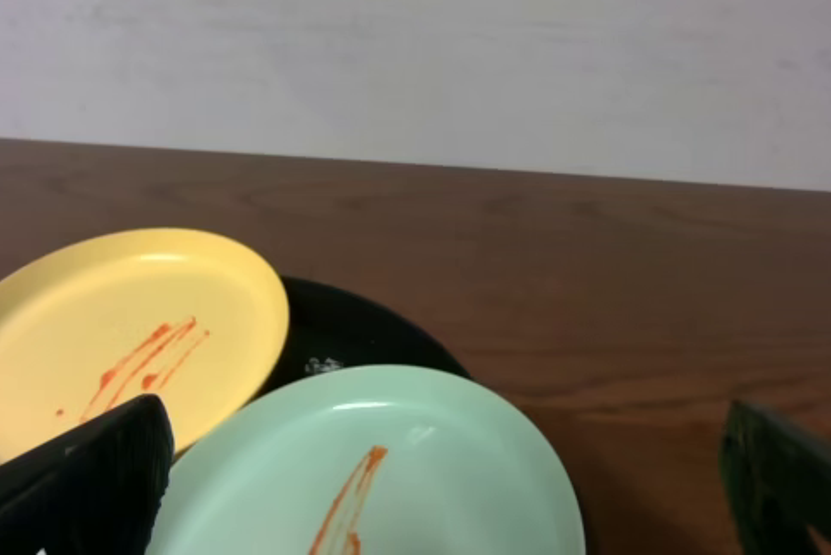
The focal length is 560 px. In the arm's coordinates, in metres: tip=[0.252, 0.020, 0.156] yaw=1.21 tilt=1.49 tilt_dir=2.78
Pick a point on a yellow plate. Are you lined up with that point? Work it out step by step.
Yellow plate: at (102, 341)
Spot straight below the gripper: below the picture
Offset right in the picture ≈ -0.204 m
Offset up in the picture ≈ 0.192 m
Picture right, in the arm's axes = (cos(yaw), sin(yaw)) = (cos(1.21), sin(1.21)) = (0.353, 0.936)
Picture up, in the arm's axes = (-sin(yaw), cos(yaw)) = (-0.936, 0.353)
Move = offset right · picture right + offset up · picture up = -0.204 · (0.353, 0.936) + 0.192 · (-0.936, 0.353) = (-0.252, -0.123) m
Goal = tip + move = (0.252, 0.020) + (-0.252, -0.123) = (0.000, -0.103) m
Distance to move = √((-0.252)² + (-0.123)²) = 0.280 m
Lined up (within 0.02 m)? 0.280 ≥ 0.02, so no
